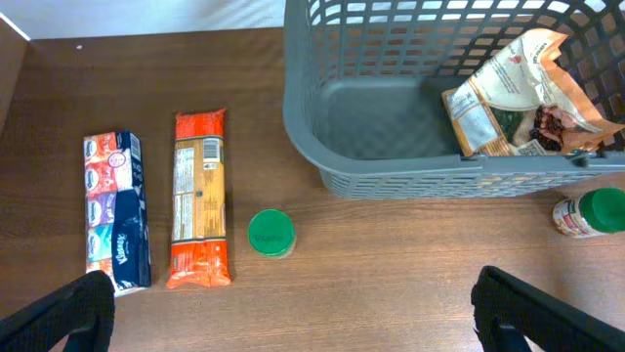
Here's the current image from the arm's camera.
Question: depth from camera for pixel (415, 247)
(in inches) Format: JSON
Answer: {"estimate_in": 20.6}

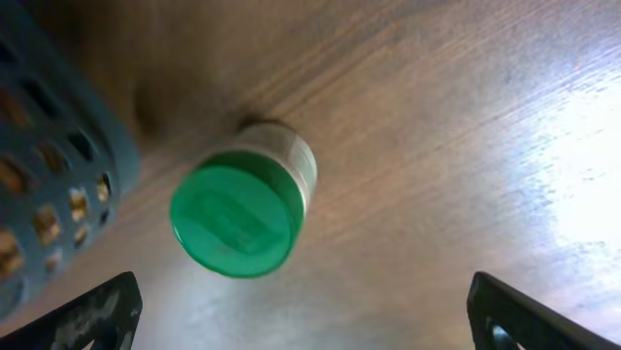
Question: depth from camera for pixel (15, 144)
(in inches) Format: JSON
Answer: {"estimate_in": 6.0}

